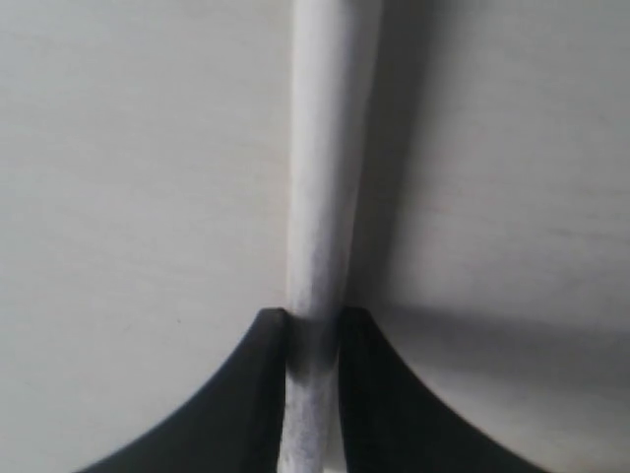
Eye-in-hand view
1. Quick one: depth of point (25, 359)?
0.178 metres
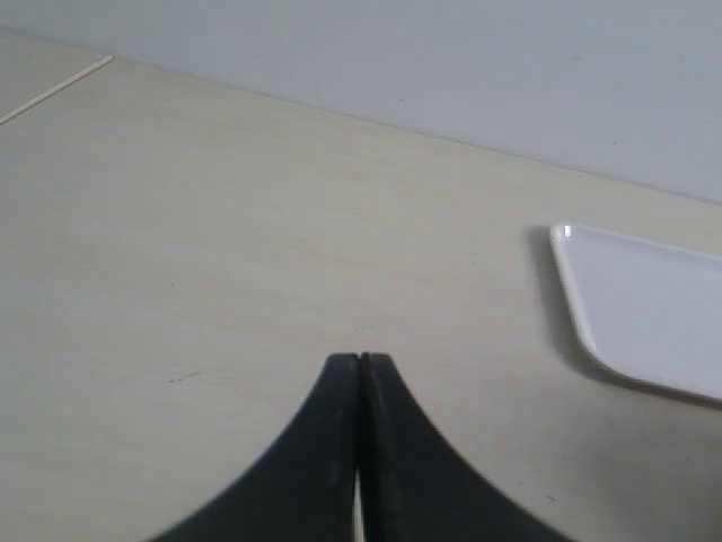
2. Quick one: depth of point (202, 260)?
0.411 metres
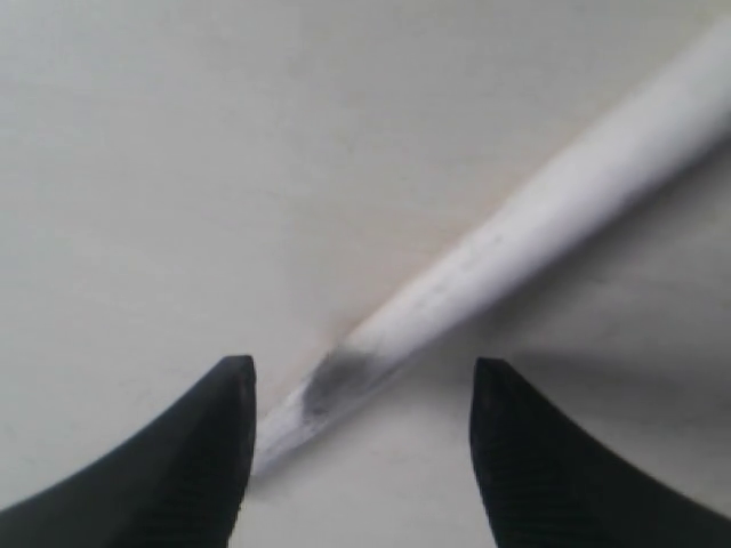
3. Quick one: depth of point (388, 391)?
0.140 metres
